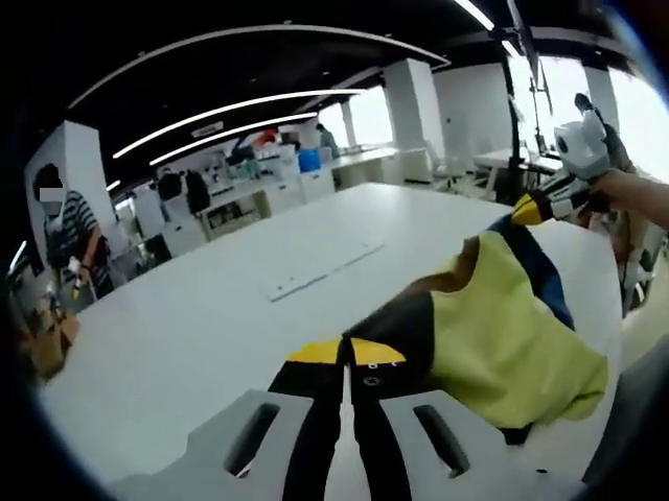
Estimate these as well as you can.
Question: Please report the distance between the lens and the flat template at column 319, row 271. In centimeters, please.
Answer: 47.5

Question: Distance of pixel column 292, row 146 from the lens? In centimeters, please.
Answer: 223.7

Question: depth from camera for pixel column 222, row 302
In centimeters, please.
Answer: 42.8

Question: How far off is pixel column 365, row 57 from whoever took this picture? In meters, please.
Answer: 3.098

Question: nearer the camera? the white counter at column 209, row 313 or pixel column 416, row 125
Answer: white counter at column 209, row 313

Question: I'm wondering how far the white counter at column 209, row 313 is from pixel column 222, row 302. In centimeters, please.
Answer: 4.2

